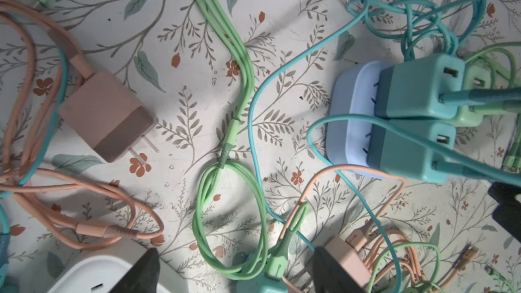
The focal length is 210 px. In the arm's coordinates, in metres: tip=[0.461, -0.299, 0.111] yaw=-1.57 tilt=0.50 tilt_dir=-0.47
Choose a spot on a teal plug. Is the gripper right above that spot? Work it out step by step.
Teal plug: at (413, 83)
Spot straight below the gripper: (207, 200)
Error right in the image ≈ 0.143 m
Error up in the image ≈ 0.088 m
Image right, in the arm's axes = (cos(yaw), sin(yaw)) = (cos(-1.57), sin(-1.57)) = (0.001, -1.000)
Image up, in the arm's axes = (-sin(yaw), cos(yaw)) = (1.000, 0.001)
Move = error right * image right + error up * image up = 0.143 * (0.001, -1.000) + 0.088 * (1.000, 0.001) = (0.088, -0.143) m
Target = tip + move = (0.461, -0.299) + (0.088, -0.143) = (0.549, -0.442) m
Distance to move = sqrt(0.088^2 + (-0.143)^2) = 0.168 m
Lined up (within 0.02 m)? 0.168 >= 0.02, so no
